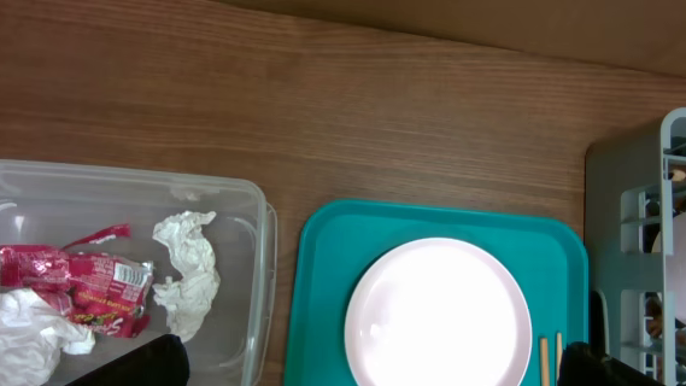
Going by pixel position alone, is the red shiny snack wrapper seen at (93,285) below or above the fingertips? above
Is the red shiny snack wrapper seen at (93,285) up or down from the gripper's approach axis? down
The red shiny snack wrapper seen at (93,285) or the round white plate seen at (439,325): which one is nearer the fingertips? round white plate
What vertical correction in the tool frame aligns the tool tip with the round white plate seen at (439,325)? down by 20.2 cm
